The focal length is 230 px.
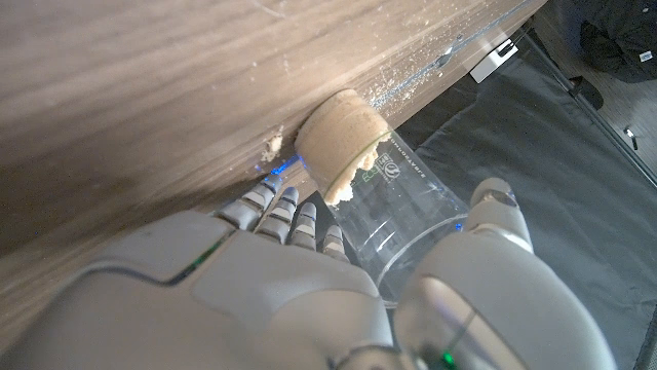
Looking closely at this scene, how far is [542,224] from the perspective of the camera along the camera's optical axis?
2.101 ft

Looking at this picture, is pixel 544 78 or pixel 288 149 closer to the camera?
pixel 288 149

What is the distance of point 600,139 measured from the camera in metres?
0.810

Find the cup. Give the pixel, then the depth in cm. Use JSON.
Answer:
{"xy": [395, 220], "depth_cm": 14.2}

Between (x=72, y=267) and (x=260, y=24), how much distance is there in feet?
0.434

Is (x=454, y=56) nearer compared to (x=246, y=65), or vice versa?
(x=246, y=65)

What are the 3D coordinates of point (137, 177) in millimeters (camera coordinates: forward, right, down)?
(89, -76, -6)

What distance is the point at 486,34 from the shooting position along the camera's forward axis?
0.391 metres

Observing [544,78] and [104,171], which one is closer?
[104,171]

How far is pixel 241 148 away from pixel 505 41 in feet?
3.246

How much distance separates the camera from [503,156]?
26.43 inches

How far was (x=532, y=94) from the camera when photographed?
31.01 inches

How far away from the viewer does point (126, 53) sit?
54 mm

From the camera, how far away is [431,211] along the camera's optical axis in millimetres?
139

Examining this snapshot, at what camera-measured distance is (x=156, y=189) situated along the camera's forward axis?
0.103m

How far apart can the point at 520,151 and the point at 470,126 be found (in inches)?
7.07

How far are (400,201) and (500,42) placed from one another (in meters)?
0.840

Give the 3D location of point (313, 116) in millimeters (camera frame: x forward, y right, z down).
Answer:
(154, -13, -48)
